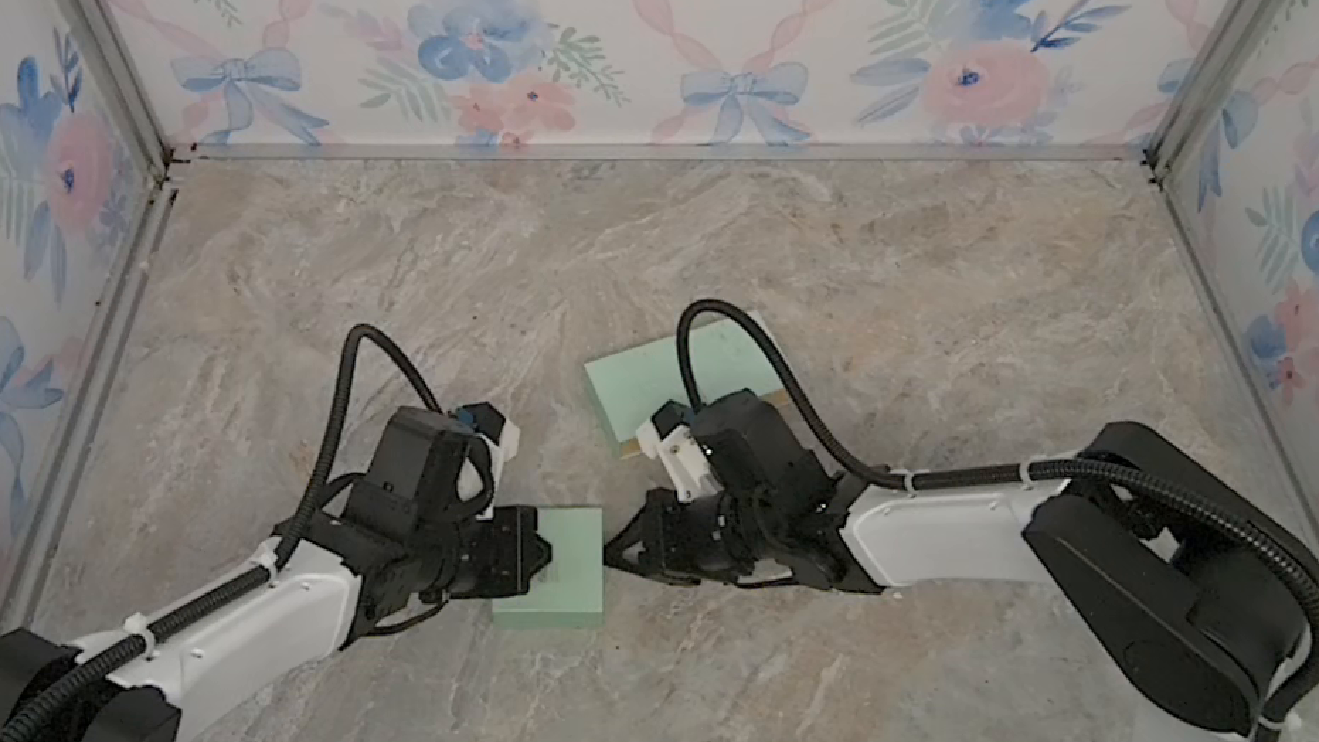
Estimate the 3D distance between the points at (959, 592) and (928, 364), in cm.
23.3
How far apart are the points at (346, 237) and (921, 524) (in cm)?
72.6
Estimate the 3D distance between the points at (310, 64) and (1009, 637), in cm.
90.1
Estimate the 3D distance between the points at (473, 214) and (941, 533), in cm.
68.8
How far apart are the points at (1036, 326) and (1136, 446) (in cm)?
57.1
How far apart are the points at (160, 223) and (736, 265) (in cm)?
64.6
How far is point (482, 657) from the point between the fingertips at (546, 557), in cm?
9.6
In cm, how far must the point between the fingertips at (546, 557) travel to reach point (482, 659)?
9.7
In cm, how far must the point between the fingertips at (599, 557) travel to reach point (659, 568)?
11.1
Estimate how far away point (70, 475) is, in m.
1.000
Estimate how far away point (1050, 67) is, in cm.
119.1
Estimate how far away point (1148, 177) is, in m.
1.242
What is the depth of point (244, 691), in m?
0.544
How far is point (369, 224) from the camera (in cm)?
117.1
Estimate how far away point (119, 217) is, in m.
1.211
